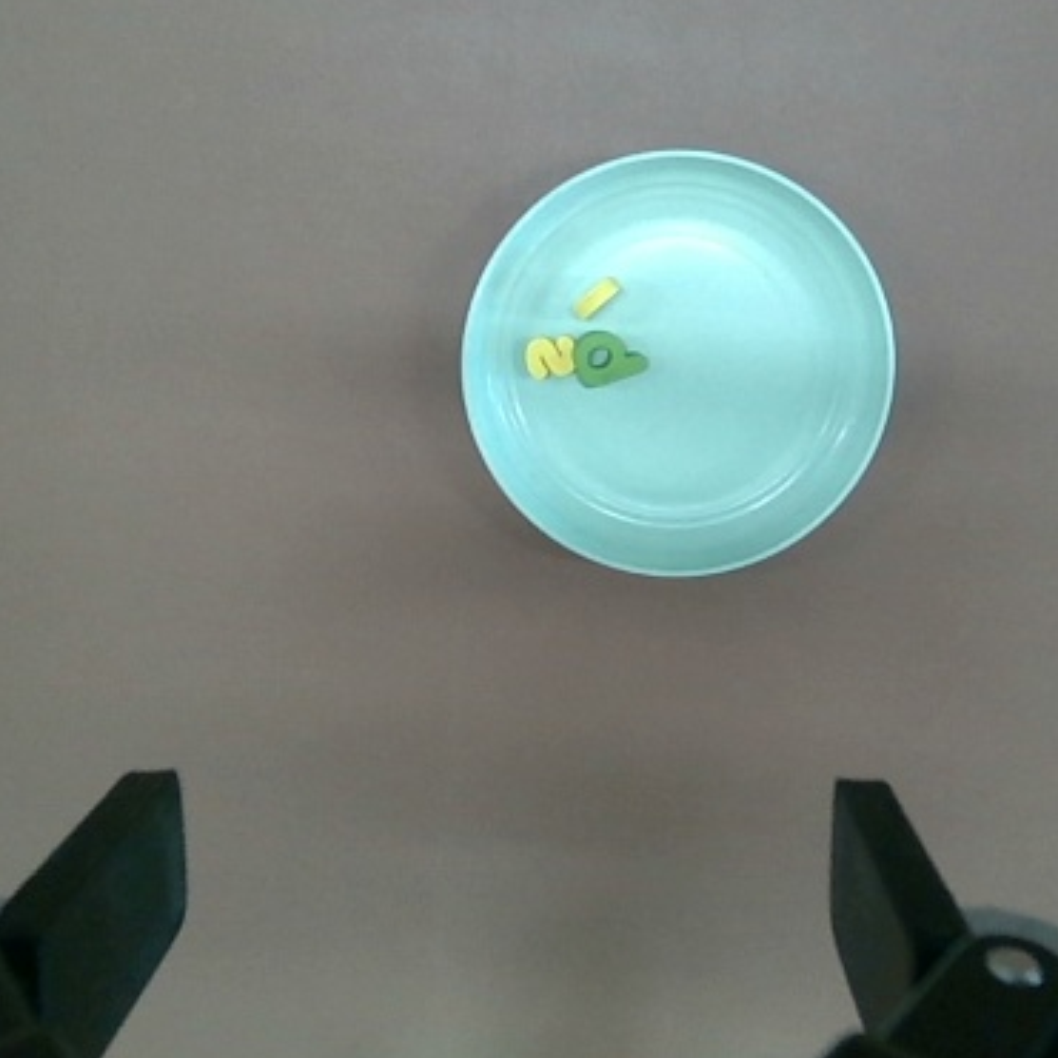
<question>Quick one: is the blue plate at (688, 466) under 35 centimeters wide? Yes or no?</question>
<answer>Yes</answer>
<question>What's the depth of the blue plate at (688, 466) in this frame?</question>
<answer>21.2 inches</answer>
